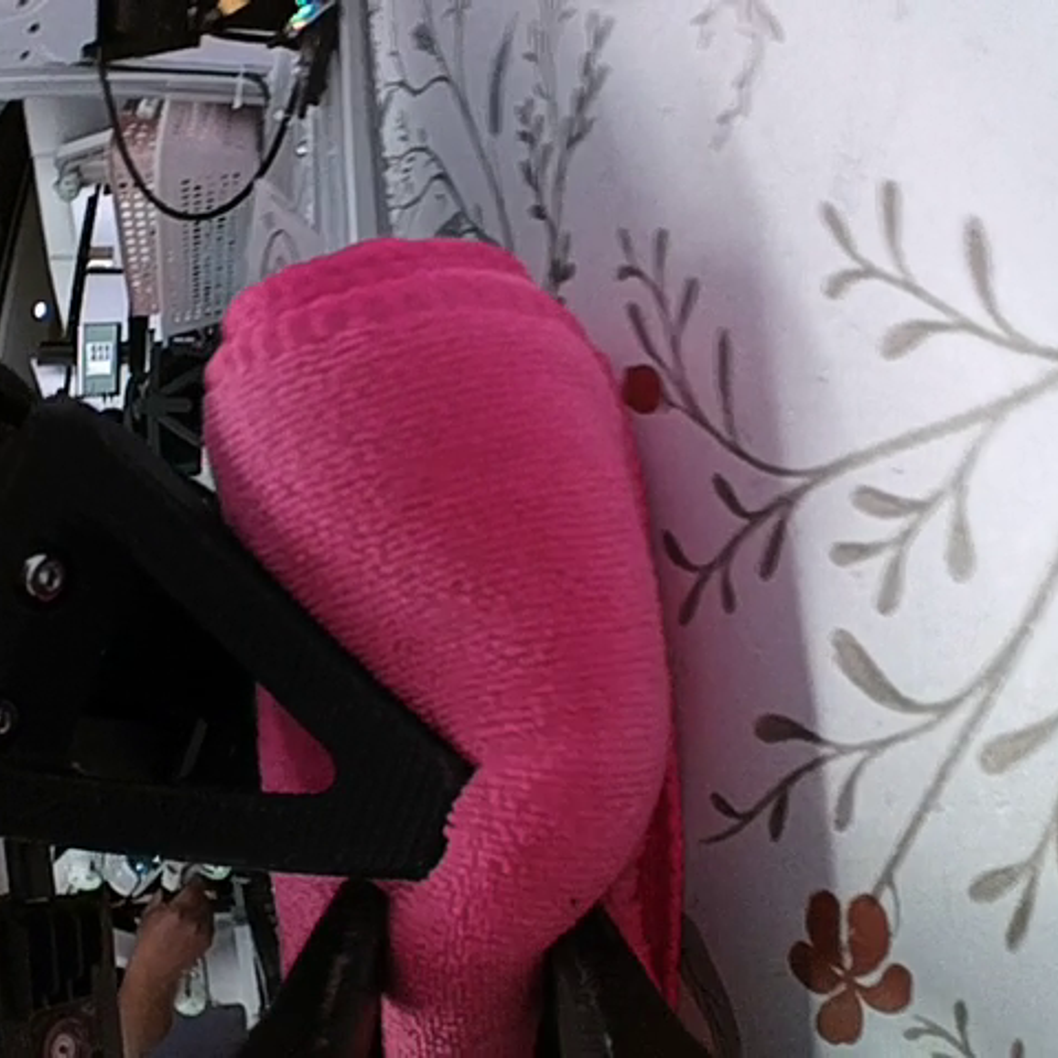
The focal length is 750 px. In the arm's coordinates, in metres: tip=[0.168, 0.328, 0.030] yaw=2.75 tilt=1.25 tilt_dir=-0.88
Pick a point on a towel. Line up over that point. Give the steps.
Towel: pixel (419, 441)
Going straight down, the gripper lands at: (633, 868)
Gap right in the picture ≈ 0.014 m, ignoring height (the point only appears left of the landing spot because of the viewpoint)
Gap up in the picture ≈ 0.060 m
Picture right, in the arm's axes = (cos(yaw), sin(yaw)) = (cos(2.75), sin(2.75)) = (-0.924, 0.382)
Picture up, in the arm's axes = (-sin(yaw), cos(yaw)) = (-0.382, -0.924)
Move = gap right × picture right + gap up × picture up = 0.014 × (-0.924, 0.382) + 0.060 × (-0.382, -0.924) = (-0.036, -0.050) m
Target = tip + move = (0.168, 0.328) + (-0.036, -0.050) = (0.132, 0.278) m
Distance to move = √((-0.036)² + (-0.050)²) = 0.062 m
Already lined up (within 0.02 m)? 0.062 ≥ 0.02, so no
